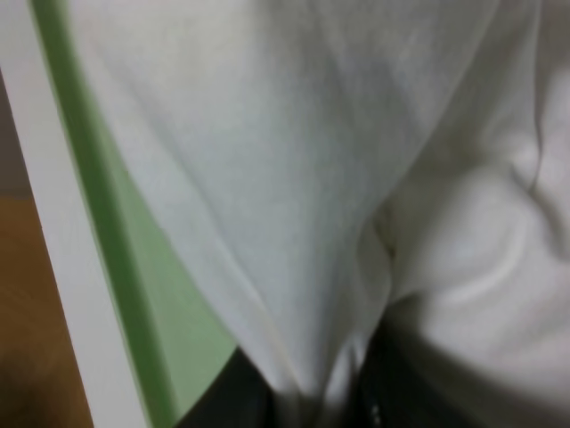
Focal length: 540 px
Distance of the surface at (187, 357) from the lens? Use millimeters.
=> 215 millimeters
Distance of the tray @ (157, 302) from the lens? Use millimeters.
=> 222 millimeters
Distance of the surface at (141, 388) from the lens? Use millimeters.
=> 221 millimeters
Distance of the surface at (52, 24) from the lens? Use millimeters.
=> 250 millimeters
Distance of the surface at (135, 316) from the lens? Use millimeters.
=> 225 millimeters
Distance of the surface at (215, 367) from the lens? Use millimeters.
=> 210 millimeters
